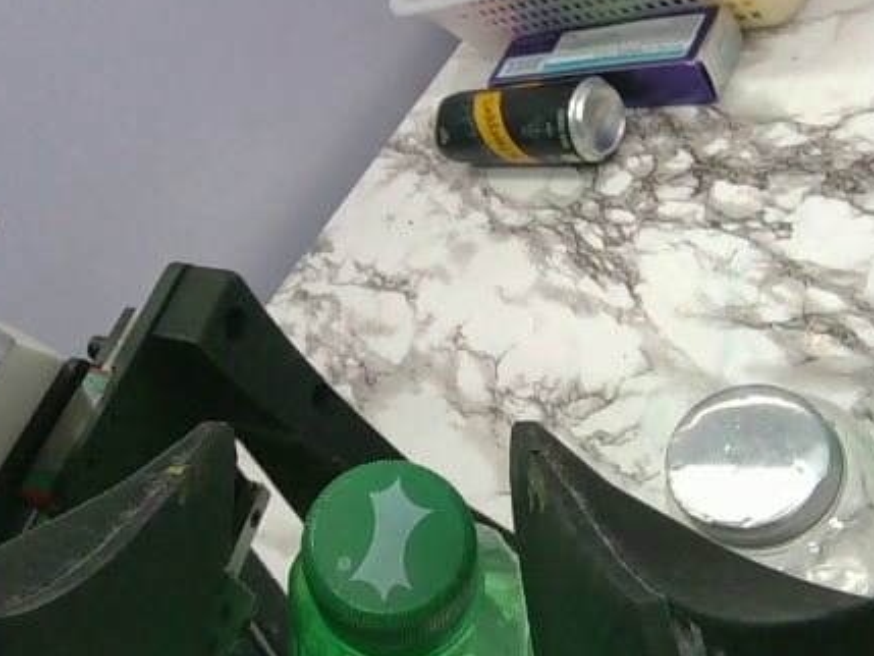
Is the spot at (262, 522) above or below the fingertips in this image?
below
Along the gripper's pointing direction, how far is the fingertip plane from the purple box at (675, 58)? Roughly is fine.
0.38m
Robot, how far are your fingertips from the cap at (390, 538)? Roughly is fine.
0.02m
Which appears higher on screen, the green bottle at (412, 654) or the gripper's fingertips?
the gripper's fingertips
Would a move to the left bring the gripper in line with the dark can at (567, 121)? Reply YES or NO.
NO
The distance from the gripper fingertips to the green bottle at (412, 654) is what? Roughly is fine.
0.04m
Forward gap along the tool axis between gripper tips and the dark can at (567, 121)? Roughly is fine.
0.37m
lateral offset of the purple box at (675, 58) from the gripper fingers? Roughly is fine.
right: 0.18m
